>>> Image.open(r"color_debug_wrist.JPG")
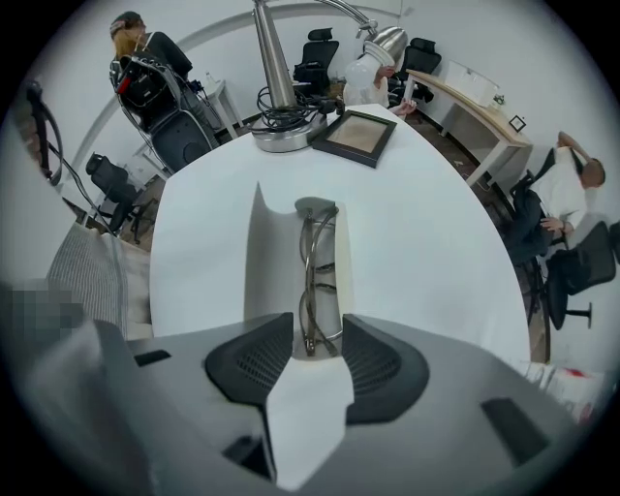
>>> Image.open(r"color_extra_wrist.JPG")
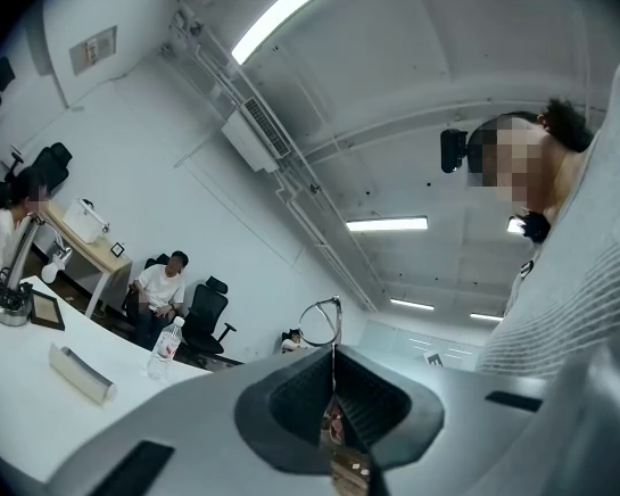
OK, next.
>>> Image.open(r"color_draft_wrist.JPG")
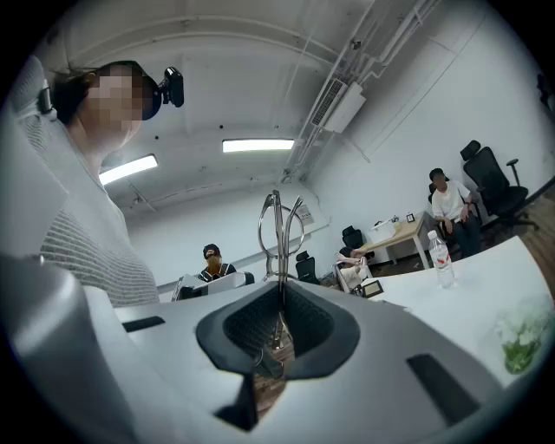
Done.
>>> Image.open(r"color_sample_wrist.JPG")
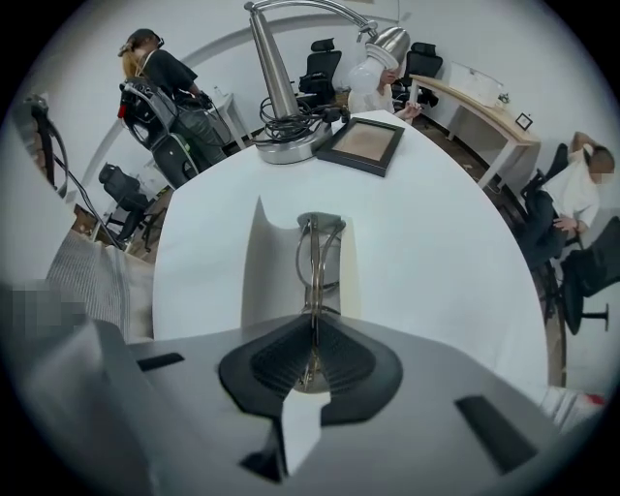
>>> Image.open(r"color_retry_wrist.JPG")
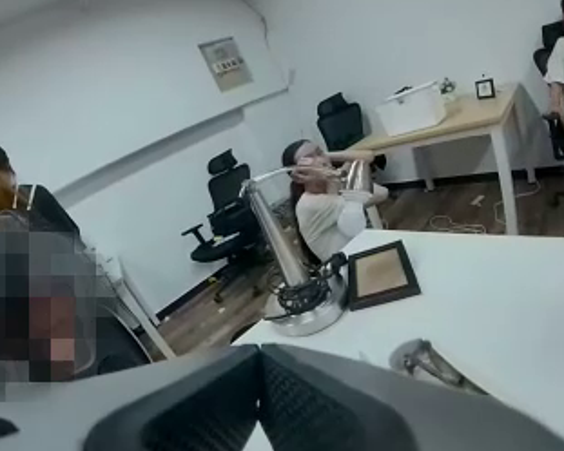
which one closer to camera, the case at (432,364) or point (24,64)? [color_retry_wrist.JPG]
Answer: The case at (432,364).
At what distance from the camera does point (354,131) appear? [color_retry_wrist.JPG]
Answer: Approx. 100.8 inches.
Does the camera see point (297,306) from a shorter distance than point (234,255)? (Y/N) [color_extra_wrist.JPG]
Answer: N.
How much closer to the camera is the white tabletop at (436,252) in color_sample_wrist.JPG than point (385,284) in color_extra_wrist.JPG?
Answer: 184.6 inches.
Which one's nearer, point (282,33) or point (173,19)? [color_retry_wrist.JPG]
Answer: Point (173,19).
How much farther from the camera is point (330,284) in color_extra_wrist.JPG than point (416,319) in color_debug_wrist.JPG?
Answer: 160.5 inches.
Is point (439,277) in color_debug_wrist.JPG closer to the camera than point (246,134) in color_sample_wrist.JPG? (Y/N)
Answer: Y.
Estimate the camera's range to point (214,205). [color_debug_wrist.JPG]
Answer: Approx. 8.1 inches.
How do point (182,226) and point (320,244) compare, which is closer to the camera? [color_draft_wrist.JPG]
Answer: Point (182,226).
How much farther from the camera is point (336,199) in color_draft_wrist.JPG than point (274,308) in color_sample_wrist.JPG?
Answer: 116.9 inches.
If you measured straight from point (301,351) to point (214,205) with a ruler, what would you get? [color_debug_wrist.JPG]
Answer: Approx. 9.5 inches.
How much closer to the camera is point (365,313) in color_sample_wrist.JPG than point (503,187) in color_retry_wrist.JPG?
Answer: 39.3 inches.
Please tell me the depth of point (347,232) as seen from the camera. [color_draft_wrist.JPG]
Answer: Approx. 116.8 inches.
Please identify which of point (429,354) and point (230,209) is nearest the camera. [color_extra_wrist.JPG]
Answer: Point (429,354).
